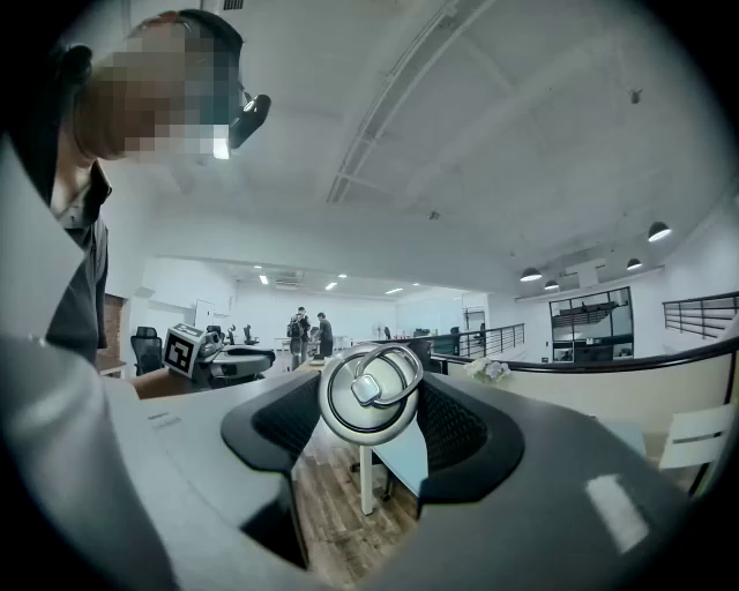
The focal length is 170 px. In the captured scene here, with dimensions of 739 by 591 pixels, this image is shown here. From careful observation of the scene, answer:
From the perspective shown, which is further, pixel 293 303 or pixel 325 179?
pixel 293 303

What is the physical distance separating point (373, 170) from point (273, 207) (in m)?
1.664

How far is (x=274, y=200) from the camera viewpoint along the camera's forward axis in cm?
238.9

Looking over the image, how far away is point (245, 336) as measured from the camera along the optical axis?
15.991ft

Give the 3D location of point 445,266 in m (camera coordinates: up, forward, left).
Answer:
(0.495, 3.678, -1.648)

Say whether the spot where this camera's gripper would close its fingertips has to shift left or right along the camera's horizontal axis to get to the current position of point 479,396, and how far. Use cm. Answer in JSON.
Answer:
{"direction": "right", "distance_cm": 5.7}

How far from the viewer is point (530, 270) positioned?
3.088m

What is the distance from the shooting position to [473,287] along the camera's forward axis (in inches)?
160.85

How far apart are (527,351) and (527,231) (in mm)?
4677

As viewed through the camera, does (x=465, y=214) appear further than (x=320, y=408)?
Yes

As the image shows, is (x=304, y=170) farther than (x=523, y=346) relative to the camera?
No

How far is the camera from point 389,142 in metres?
1.874

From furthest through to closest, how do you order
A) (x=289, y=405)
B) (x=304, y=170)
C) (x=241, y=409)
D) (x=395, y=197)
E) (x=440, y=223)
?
(x=440, y=223)
(x=395, y=197)
(x=304, y=170)
(x=289, y=405)
(x=241, y=409)

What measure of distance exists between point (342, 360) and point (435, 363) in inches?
52.79

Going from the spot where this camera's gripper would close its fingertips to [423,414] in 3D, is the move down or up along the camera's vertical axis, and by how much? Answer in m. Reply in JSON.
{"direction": "down", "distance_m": 0.026}

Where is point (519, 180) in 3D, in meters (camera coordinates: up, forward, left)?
(1.748, 2.027, -2.397)

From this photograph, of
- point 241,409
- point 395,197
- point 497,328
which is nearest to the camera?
point 241,409

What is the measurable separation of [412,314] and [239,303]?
587.7 cm

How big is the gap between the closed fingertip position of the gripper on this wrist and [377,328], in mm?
5836

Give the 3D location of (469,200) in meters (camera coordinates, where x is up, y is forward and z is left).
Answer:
(1.615, 2.736, -1.799)

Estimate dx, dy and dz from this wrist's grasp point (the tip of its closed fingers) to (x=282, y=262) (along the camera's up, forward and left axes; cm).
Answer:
(43.0, 226.8, 130.0)

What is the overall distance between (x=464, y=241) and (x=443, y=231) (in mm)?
734

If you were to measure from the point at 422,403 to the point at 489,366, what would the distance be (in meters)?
1.092

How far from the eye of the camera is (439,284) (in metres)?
3.659

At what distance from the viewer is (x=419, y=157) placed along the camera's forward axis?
2.076 m

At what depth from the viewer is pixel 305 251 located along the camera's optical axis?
8.338 feet

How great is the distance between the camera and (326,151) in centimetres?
183.1
